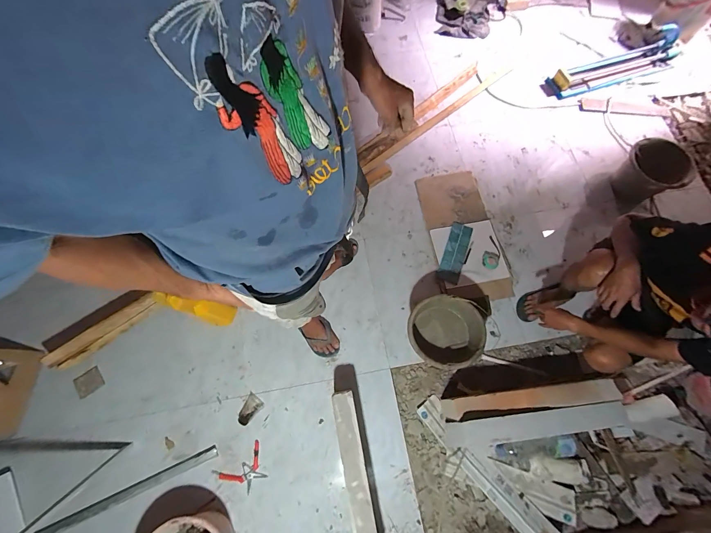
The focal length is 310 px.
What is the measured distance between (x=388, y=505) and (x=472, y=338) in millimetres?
705

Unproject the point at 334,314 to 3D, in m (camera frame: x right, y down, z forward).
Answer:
(-0.093, 0.214, 1.386)

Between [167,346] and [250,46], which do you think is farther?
[167,346]

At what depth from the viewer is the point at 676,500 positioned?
125.9 centimetres

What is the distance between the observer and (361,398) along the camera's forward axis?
1280mm

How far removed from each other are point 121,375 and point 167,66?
5.187 ft

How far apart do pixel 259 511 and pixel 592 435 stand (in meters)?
1.368

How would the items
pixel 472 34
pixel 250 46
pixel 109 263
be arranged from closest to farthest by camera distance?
pixel 250 46 → pixel 109 263 → pixel 472 34

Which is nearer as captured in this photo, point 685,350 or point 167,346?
point 685,350

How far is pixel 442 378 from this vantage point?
1.336 metres

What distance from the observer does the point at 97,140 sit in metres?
0.155

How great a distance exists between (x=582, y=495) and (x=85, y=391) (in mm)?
2019

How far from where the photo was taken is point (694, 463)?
1.348 metres

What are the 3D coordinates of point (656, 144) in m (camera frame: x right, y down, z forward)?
(1.489, -0.607, 1.552)

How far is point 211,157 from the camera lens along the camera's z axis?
0.693 feet

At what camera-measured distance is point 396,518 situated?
3.834ft

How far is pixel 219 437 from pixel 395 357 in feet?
2.522

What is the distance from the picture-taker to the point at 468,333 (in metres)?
1.282

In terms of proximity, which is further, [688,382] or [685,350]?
[688,382]

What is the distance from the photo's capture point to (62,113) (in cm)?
13.7

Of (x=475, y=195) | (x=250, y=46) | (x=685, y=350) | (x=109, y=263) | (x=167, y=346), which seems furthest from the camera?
(x=475, y=195)

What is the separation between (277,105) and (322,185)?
13.2cm

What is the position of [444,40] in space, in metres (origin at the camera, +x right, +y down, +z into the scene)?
(0.590, -1.500, 2.081)
